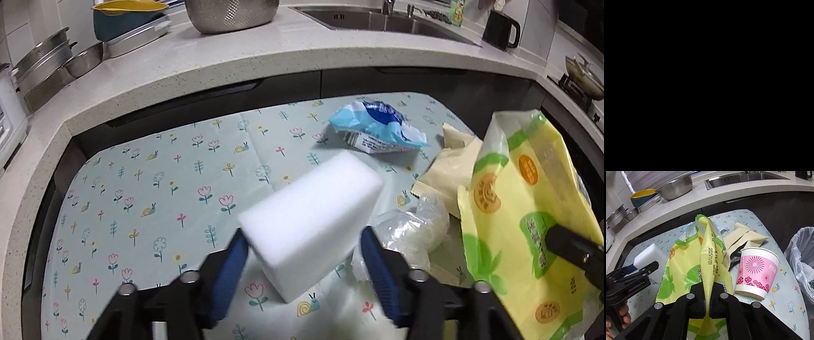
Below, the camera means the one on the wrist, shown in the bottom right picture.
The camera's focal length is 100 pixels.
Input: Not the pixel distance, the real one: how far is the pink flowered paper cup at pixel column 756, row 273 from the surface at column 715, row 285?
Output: 0.090 metres.
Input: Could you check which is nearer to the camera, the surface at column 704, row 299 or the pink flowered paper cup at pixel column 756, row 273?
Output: The surface at column 704, row 299.
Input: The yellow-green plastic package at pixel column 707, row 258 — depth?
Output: 0.103 metres.
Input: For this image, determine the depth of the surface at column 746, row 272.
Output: 0.168 metres.
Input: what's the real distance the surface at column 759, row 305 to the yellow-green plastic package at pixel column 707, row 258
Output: 0.066 metres.
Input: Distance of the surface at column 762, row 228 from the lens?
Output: 0.275 metres.
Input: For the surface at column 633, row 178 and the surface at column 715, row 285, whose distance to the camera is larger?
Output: The surface at column 633, row 178.
